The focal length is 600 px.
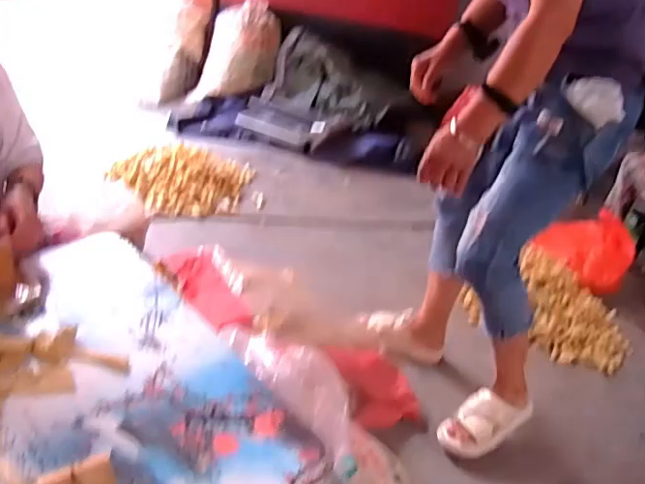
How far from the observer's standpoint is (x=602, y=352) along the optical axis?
5.196ft

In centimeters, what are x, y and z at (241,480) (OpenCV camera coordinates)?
(-8.2, 23.9, 56.7)

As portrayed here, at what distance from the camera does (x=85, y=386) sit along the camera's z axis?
0.645 meters

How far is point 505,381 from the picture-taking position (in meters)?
1.188

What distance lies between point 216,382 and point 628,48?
0.867 meters

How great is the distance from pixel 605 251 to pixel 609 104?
1.041m

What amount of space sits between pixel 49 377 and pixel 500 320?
795 mm

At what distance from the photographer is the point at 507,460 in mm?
1255

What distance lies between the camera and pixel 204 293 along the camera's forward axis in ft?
4.045

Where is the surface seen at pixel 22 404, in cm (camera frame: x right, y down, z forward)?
(-34.4, 17.3, 60.2)

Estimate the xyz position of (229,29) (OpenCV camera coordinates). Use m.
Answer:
(-0.407, -0.988, 2.599)

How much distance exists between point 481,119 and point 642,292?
1.337 m

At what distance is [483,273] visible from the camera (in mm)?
1045

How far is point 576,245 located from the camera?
6.272 feet

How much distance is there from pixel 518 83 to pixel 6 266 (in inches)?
30.97

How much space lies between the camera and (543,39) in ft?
2.723

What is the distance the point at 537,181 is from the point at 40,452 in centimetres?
86.8

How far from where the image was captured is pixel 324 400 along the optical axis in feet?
2.253
